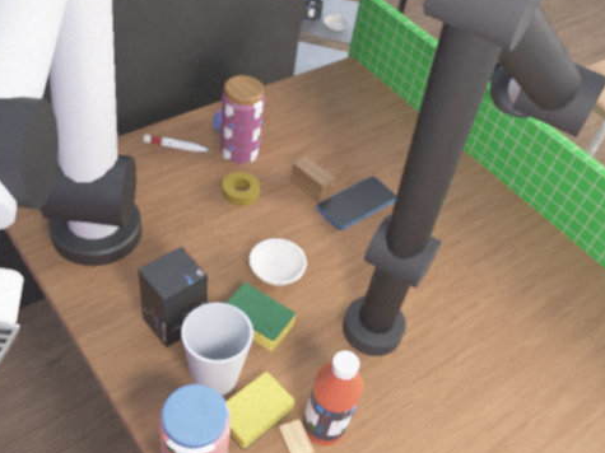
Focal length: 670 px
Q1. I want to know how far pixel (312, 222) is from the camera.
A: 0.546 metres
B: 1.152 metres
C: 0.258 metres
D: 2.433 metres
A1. B: 1.152 metres

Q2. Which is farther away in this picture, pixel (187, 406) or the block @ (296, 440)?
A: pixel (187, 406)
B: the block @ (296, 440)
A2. B: the block @ (296, 440)

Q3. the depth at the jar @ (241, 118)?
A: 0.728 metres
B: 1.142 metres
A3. B: 1.142 metres

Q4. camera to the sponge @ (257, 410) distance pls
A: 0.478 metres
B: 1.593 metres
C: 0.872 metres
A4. C: 0.872 metres

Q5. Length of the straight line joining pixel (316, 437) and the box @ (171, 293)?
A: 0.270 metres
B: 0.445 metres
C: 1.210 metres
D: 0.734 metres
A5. A: 0.270 metres

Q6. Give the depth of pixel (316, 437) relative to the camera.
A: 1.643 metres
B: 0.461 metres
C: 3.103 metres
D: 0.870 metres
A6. D: 0.870 metres

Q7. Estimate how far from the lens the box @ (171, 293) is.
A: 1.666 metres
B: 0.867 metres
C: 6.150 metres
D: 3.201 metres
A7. B: 0.867 metres

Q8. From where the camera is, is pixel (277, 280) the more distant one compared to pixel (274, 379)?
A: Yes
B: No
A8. A: Yes

